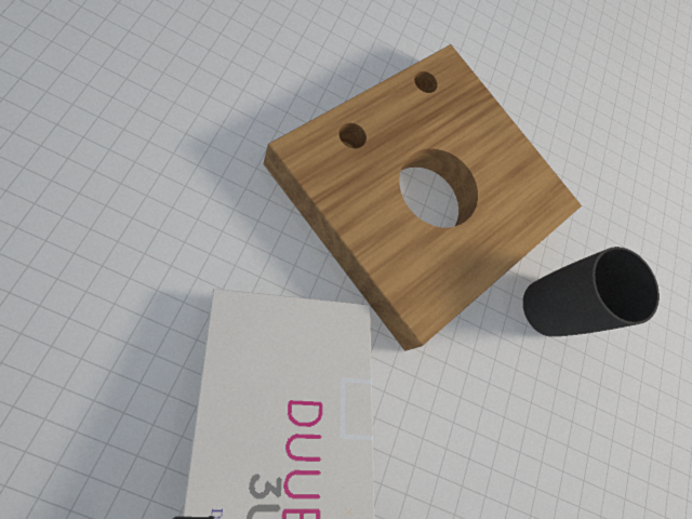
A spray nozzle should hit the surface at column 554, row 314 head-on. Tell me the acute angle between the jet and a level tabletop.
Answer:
2 degrees
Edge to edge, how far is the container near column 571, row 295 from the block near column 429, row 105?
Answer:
0.015 meters
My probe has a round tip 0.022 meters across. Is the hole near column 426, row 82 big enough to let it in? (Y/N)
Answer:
N
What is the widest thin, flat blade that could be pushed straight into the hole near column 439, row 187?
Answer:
0.042 meters
